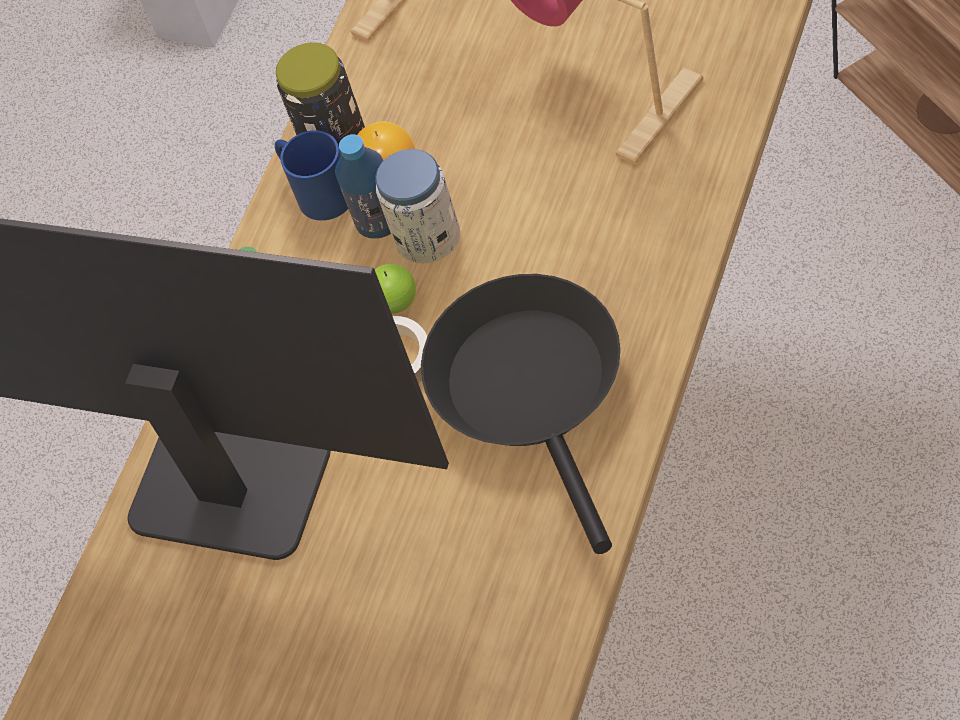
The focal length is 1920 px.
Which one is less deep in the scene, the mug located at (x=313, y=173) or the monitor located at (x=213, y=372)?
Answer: The monitor
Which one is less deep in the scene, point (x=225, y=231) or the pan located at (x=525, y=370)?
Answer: The pan located at (x=525, y=370)
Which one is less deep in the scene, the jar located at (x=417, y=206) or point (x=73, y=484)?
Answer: The jar located at (x=417, y=206)
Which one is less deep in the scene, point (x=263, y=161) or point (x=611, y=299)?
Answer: Point (x=611, y=299)
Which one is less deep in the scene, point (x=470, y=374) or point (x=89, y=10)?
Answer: Point (x=470, y=374)
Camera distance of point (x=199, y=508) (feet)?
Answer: 7.5 ft
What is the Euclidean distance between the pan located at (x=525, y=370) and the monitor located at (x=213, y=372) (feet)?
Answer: 1.4 ft
